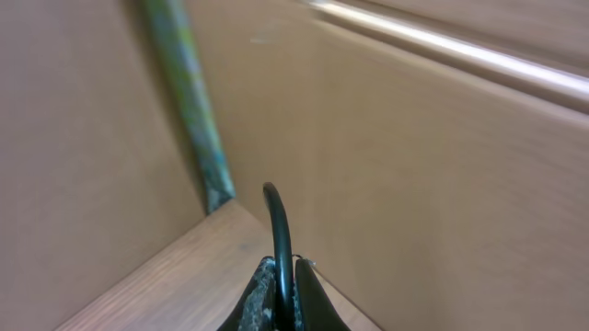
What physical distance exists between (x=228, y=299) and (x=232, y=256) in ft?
0.25

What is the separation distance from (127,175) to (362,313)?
42.0 cm

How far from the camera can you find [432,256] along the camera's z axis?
0.28 metres

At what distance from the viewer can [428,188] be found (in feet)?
0.77

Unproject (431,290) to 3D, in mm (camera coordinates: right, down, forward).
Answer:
(147, 133, 311)

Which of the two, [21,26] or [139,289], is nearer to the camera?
[21,26]

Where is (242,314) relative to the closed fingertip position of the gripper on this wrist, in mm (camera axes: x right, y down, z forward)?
(-10, -4, -34)

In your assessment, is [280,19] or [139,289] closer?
[280,19]

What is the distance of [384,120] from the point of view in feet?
0.76

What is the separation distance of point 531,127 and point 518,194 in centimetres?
4.8

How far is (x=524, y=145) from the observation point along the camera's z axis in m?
0.17

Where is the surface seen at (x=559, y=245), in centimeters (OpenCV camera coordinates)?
(16.7, 5.1, 18.5)

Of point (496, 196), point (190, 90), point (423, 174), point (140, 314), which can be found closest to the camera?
point (496, 196)

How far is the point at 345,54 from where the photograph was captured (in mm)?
222

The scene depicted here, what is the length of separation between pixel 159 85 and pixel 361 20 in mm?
295

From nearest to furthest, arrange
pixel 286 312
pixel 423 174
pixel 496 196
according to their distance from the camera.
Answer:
pixel 286 312 → pixel 496 196 → pixel 423 174

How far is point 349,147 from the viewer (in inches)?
10.97

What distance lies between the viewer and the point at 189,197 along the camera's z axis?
543mm

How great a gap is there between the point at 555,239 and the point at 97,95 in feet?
1.44

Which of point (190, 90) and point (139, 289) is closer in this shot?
point (190, 90)

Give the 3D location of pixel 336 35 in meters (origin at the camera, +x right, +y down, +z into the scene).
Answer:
(0.033, -0.095, 0.218)

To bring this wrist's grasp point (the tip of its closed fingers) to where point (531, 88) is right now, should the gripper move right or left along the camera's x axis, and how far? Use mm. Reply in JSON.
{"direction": "right", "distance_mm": 122}

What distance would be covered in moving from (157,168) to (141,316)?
24.9cm

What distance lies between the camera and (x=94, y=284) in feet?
1.60

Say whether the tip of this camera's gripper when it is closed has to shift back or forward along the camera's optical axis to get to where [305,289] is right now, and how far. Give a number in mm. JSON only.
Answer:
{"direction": "back", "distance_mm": 24}

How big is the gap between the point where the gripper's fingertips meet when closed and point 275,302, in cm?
2.7

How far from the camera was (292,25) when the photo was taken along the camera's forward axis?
245 mm
